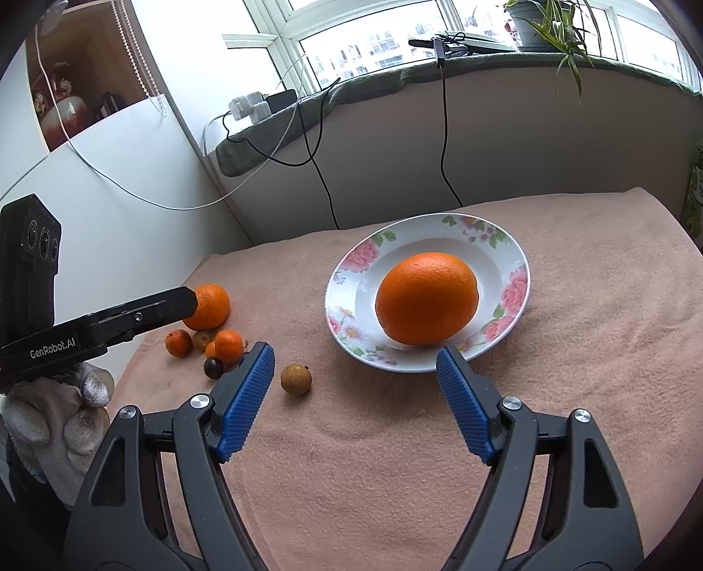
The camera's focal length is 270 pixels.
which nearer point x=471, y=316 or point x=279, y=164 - point x=471, y=316
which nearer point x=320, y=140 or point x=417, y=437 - point x=417, y=437
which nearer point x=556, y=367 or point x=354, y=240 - point x=556, y=367
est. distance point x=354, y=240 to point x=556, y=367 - 0.279 m
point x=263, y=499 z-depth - 0.143 m
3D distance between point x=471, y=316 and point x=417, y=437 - 0.088 m
